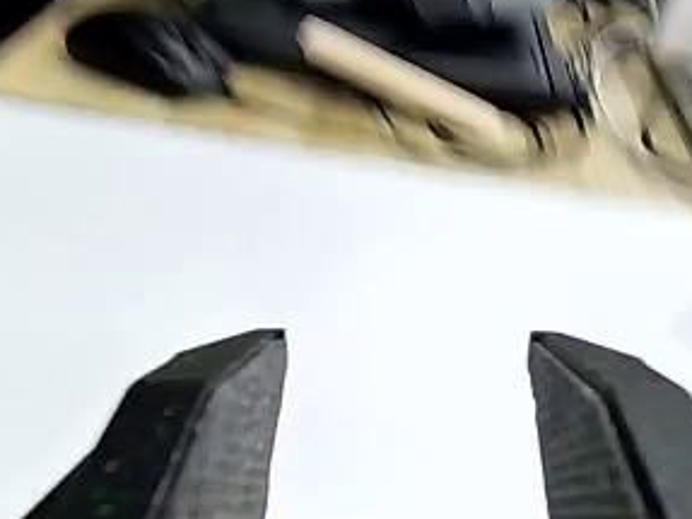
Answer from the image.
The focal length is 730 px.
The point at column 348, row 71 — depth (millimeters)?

Roughly 455 millimeters.

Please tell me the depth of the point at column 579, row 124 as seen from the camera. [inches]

The depth is 19.4 inches.

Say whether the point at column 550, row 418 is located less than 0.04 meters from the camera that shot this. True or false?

false

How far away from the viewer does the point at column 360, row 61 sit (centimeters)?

Its depth is about 45.2 centimeters.

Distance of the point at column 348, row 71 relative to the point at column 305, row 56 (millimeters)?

It's about 31 millimeters.

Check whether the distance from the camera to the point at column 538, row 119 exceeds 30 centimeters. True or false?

true

